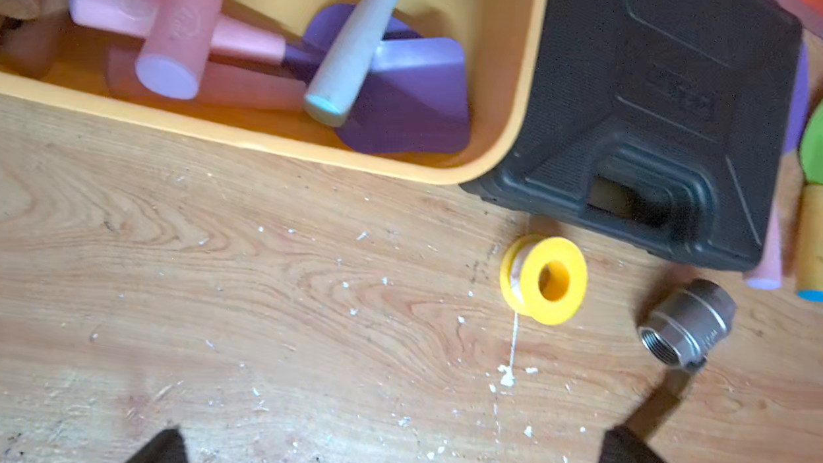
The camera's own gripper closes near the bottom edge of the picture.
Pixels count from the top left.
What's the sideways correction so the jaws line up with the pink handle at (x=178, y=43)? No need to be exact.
Left: 9 centimeters.
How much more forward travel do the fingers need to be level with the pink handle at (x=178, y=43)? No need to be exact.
14 centimeters.
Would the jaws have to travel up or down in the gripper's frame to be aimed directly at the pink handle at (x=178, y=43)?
Up.
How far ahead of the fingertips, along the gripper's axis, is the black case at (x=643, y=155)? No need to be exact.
20 centimeters.
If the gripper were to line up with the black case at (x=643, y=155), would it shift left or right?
Right.
